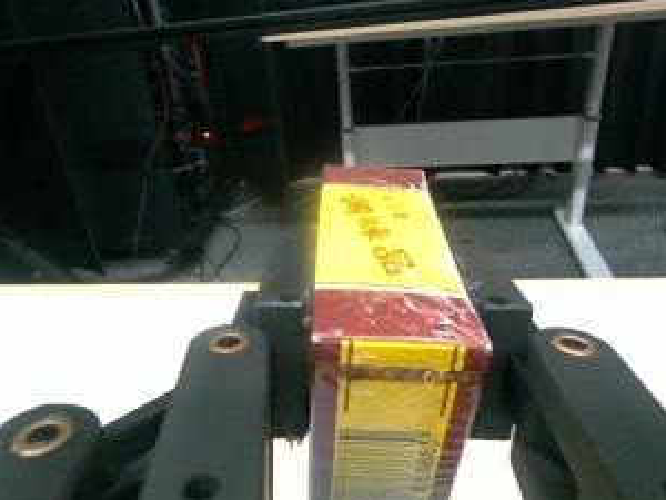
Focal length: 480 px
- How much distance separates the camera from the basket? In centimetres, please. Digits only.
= can't see any basket
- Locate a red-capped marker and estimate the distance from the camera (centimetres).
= no red-capped marker visible
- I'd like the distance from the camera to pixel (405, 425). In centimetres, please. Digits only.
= 7
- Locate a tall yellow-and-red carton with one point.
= (391, 314)
